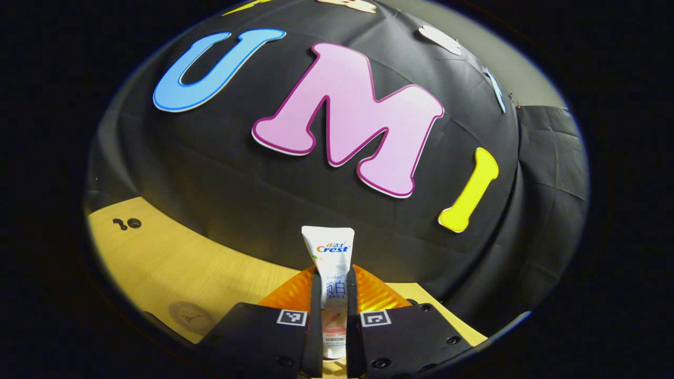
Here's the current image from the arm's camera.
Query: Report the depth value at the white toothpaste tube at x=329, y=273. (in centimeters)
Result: 11.5 centimeters.
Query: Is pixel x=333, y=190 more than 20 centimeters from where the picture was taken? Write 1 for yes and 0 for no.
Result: 1
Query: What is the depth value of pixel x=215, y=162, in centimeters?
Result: 27.1 centimeters.
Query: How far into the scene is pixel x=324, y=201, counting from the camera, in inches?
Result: 13.1 inches.
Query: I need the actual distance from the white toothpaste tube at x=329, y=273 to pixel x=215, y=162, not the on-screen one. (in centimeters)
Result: 31.9 centimeters.
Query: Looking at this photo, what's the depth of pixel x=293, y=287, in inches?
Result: 3.7 inches.
